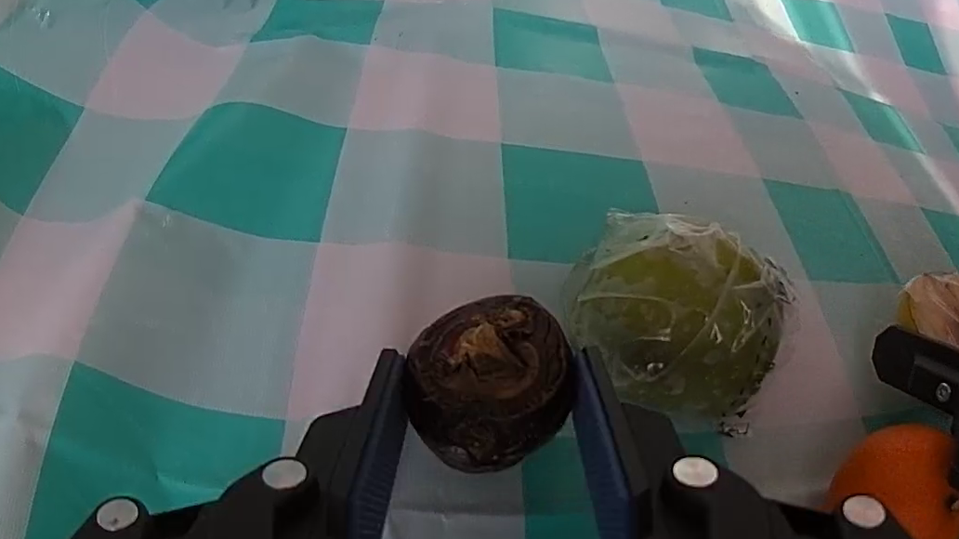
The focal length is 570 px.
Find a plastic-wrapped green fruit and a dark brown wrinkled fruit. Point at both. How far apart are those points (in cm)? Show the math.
Plastic-wrapped green fruit: at (683, 312), depth ~ 12.9 cm
Dark brown wrinkled fruit: at (487, 379), depth ~ 10.8 cm
Offset across the image ~ 4.7 cm
Depth offset = 12.9 - 10.8 = 2.1 cm
Total distance = sqrt(offset across the image**2 + depth offset**2) = sqrt(4.7**2 + 2.1**2) = 5.1 cm
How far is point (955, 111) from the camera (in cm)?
34.8
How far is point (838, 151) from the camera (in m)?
0.259
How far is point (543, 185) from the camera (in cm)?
19.7
